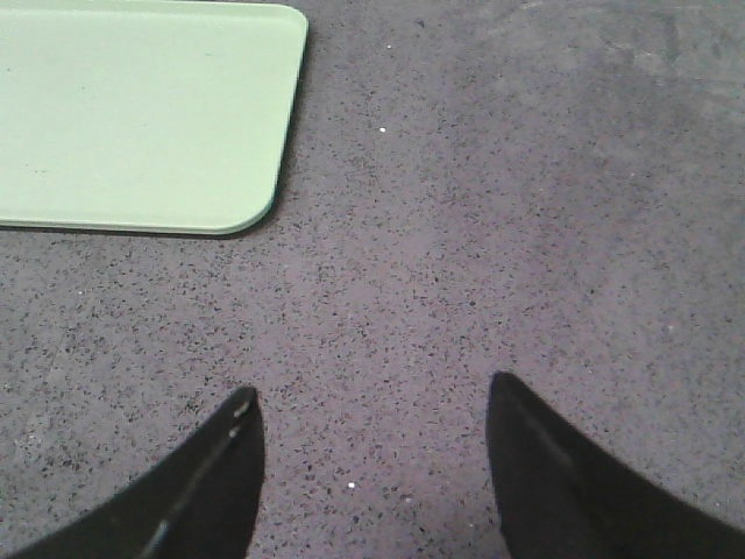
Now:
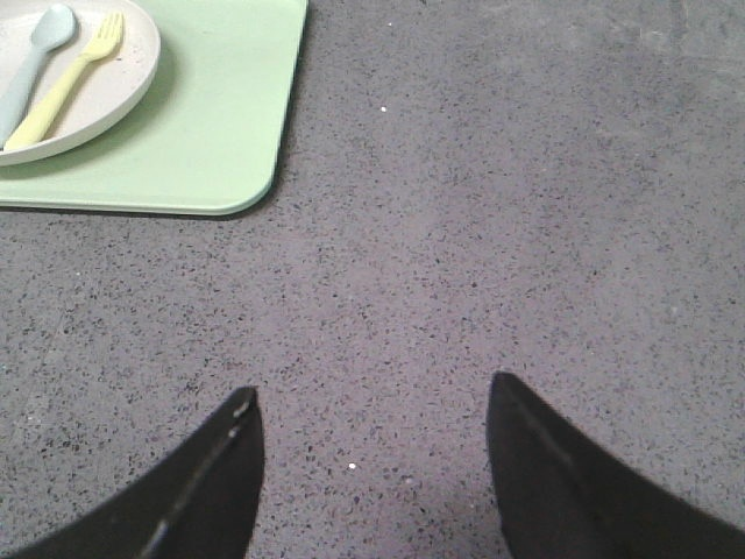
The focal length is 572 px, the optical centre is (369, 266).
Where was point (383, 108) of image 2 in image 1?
[382, 129]
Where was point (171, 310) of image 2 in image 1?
[172, 328]
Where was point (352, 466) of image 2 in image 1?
[351, 485]
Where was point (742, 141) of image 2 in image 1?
[736, 161]
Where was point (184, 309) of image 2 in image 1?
[185, 327]
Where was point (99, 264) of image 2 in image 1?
[101, 283]
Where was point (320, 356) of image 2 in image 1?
[320, 375]
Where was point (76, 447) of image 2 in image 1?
[76, 466]
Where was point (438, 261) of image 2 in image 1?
[436, 280]
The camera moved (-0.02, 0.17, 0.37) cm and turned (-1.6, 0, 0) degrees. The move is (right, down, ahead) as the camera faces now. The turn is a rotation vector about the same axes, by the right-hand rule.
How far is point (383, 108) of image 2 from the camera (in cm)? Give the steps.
Match in image 1: (382, 129)
Lens distortion: small
With the camera's turn undone = (382, 129) rotated by (1.6, 0, 0) degrees = (382, 112)
Shift in y = 112 − 108 = 4 px, too small to triangulate
Depth by eye ≈ 42.8 cm
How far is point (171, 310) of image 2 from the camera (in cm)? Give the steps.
Match in image 1: (172, 328)
Lens distortion: small
With the camera's turn undone = (172, 328) rotated by (1.6, 0, 0) degrees = (173, 312)
Shift in x = 173 − 171 = 2 px, too small to triangulate
Depth by eye ≈ 32.7 cm
